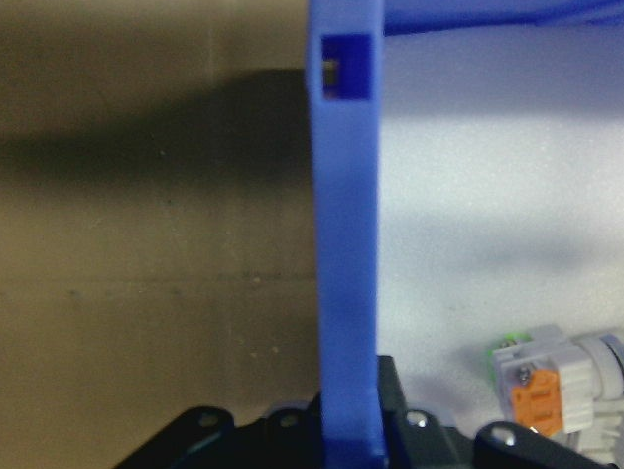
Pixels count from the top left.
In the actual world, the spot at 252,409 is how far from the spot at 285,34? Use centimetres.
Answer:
~24.0 centimetres
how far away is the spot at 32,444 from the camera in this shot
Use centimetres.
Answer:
~30.8 centimetres
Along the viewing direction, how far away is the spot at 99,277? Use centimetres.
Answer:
~27.4 centimetres
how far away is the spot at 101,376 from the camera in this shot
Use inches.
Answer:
~11.6 inches
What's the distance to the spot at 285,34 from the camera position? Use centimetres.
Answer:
~24.2 centimetres
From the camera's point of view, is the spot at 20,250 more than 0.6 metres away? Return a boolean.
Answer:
false
